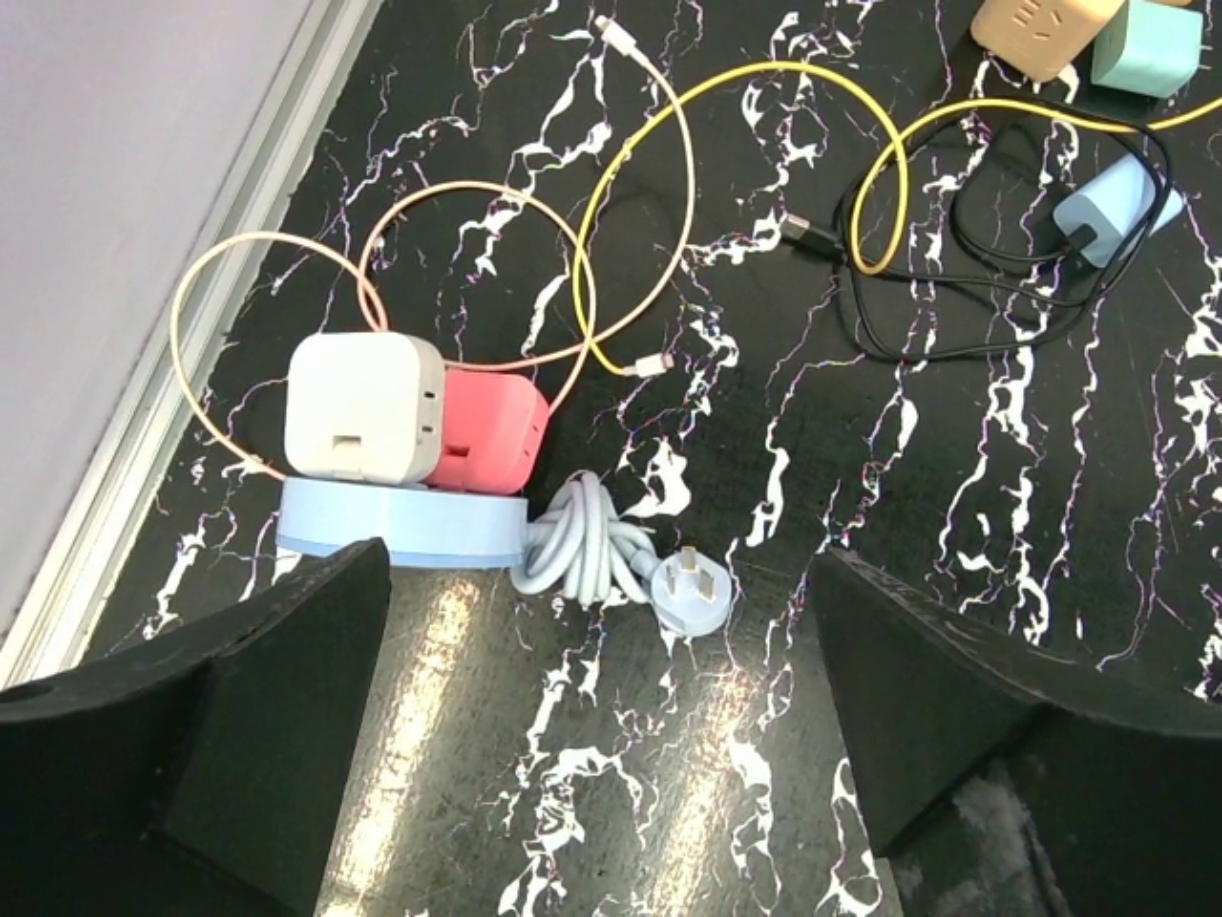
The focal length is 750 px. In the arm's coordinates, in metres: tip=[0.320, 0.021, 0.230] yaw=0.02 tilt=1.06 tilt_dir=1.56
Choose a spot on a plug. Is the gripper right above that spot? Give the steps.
Plug: pixel (690, 583)
Where the gripper would land: (588, 587)
Offset right in the image ≈ 0.045 m
Offset up in the image ≈ 0.002 m
Image right, in the arm's axes = (cos(yaw), sin(yaw)) = (cos(0.02), sin(0.02)) = (1.000, 0.020)
Image up, in the arm's axes = (-sin(yaw), cos(yaw)) = (-0.020, 1.000)
Move = offset right × image right + offset up × image up = 0.045 × (1.000, 0.020) + 0.002 × (-0.020, 1.000) = (0.045, 0.003) m
New position = tip + move = (0.320, 0.021) + (0.045, 0.003) = (0.365, 0.024) m
Distance to move = √(0.045² + 0.003²) = 0.045 m
Lined up (within 0.02 m)? 0.045 ≥ 0.02, so no
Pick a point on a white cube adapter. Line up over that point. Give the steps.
White cube adapter: pixel (367, 390)
Where the gripper would land: (588, 587)
Offset right in the image ≈ -0.085 m
Offset up in the image ≈ 0.070 m
Image right, in the arm's axes = (cos(yaw), sin(yaw)) = (cos(0.02), sin(0.02)) = (1.000, 0.020)
Image up, in the arm's axes = (-sin(yaw), cos(yaw)) = (-0.020, 1.000)
Move = offset right × image right + offset up × image up = -0.085 × (1.000, 0.020) + 0.070 × (-0.020, 1.000) = (-0.086, 0.068) m
New position = tip + move = (0.320, 0.021) + (-0.086, 0.068) = (0.234, 0.089) m
Distance to move = √((-0.086)² + 0.068²) = 0.110 m
Lined up to begin with (within 0.02 m)? 0.110 ≥ 0.02, so no
